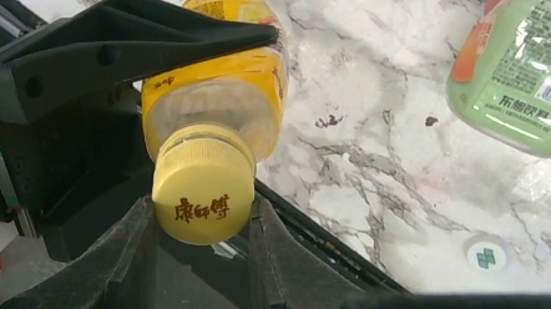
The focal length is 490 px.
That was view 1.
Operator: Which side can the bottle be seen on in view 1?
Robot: Right.
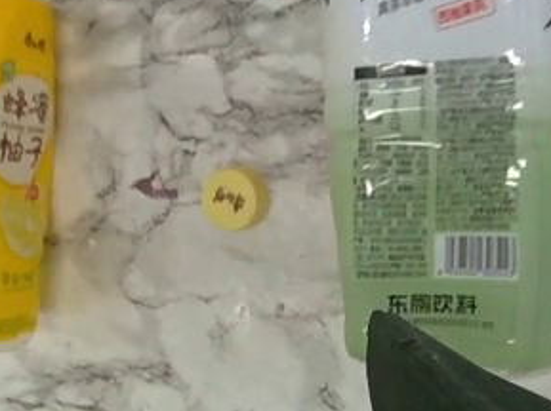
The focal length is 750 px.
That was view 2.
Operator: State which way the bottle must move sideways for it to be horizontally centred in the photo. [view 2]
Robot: Left.
